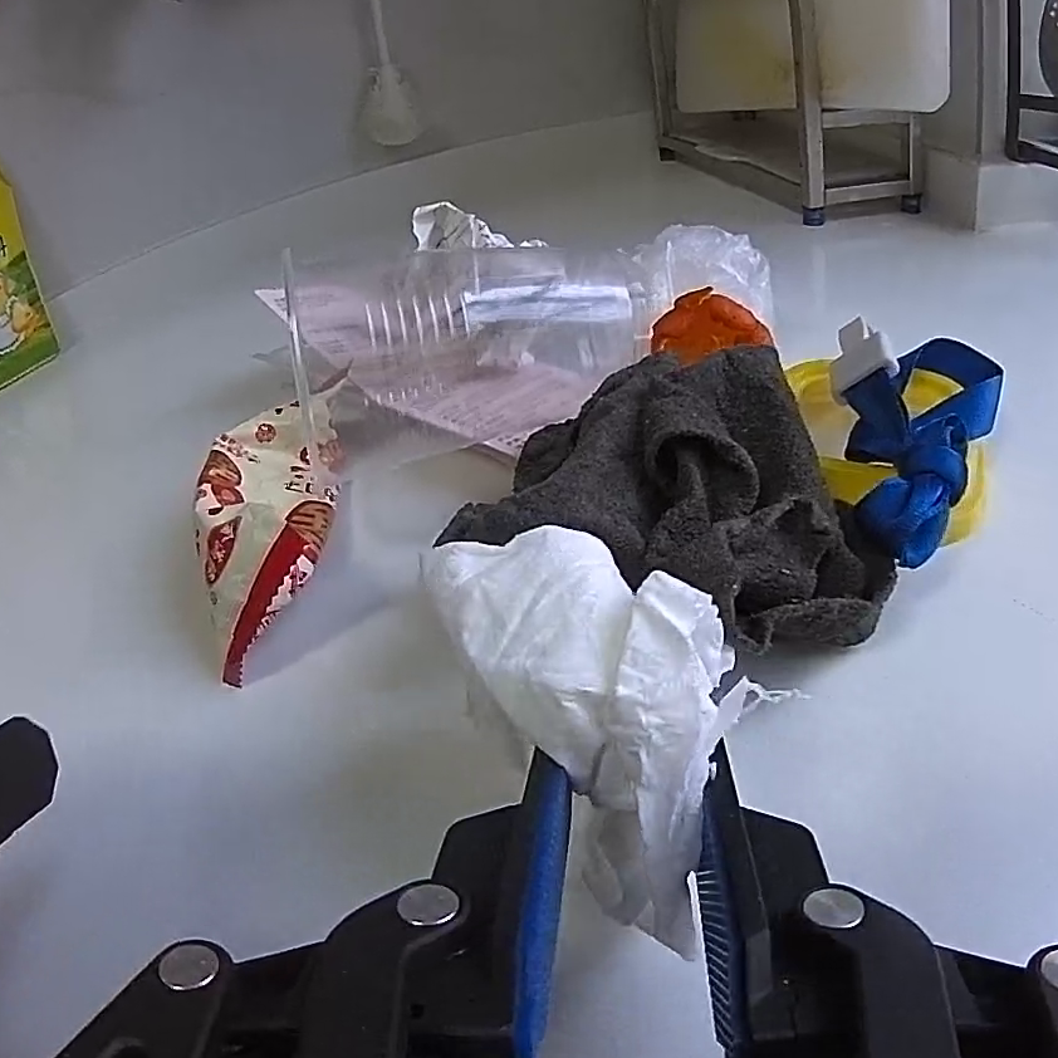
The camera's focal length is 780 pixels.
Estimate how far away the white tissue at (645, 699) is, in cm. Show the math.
Real size ≈ 3.0 cm
Edge pixels: (554, 759), (727, 647)
Size in the image = √((727 − 554)² + (759 − 647)²) = 206 px
Depth = focal length × real size / size in the image = 780 × 3.0 / 206 = 11.4 cm
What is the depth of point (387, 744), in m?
0.167
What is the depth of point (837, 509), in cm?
17.0
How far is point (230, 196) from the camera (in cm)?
45.7
